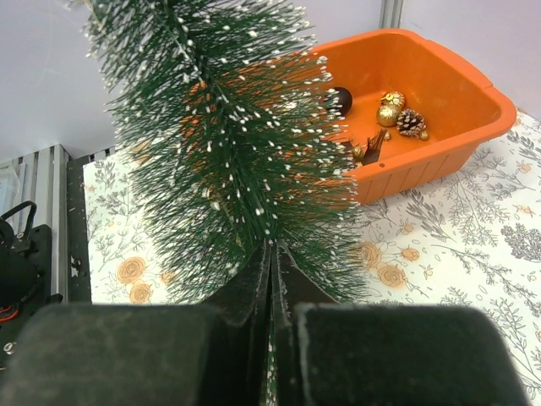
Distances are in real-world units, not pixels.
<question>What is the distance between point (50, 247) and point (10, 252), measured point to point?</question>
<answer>Just about 92 millimeters.</answer>
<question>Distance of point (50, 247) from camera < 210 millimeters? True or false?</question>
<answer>false</answer>
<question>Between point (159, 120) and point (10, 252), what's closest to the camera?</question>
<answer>Point (159, 120).</answer>
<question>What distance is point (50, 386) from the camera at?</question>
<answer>Roughly 29 millimeters from the viewpoint.</answer>
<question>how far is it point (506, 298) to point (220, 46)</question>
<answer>Around 391 millimeters, point to point.</answer>
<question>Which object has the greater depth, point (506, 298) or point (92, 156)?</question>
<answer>Point (92, 156) lies farther out.</answer>
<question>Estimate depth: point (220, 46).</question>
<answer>Depth: 128 millimeters.</answer>
